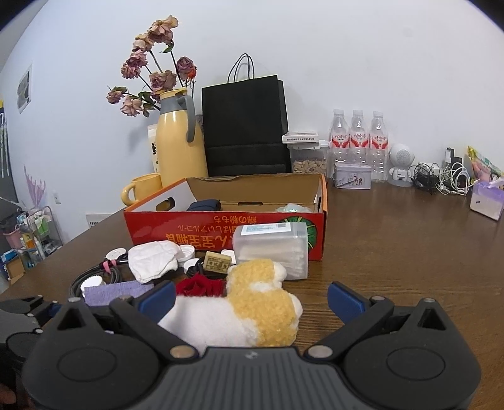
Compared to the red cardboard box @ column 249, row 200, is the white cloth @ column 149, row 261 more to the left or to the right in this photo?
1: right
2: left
2: left
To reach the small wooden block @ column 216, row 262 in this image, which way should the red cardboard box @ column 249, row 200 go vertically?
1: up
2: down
2: down
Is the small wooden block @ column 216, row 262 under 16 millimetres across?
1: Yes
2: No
2: No
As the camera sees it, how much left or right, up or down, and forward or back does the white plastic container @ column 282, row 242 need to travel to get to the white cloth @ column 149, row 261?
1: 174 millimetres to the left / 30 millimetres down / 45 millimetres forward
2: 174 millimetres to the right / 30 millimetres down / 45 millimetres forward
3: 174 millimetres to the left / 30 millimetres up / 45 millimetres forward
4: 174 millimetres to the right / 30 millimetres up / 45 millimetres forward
1: 174 millimetres to the left / 30 millimetres down / 45 millimetres forward
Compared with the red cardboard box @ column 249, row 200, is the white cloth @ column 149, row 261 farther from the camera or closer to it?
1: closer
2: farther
1: closer
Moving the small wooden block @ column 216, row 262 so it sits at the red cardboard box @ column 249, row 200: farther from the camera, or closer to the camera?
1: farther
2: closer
1: farther
